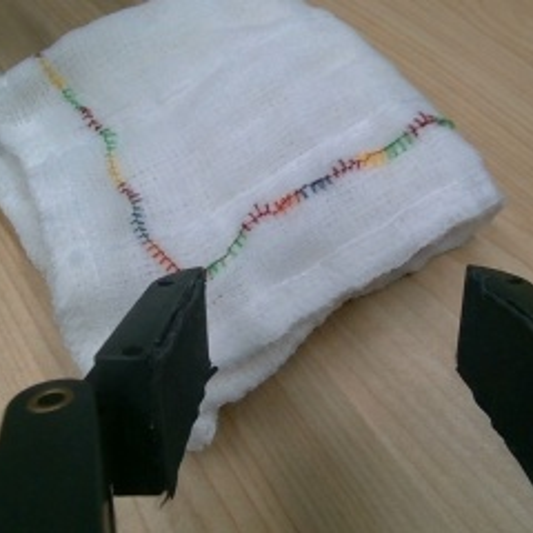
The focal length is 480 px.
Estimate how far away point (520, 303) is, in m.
0.080
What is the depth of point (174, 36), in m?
0.165
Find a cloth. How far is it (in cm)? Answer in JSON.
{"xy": [209, 138], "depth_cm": 14.8}
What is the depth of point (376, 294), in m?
0.154
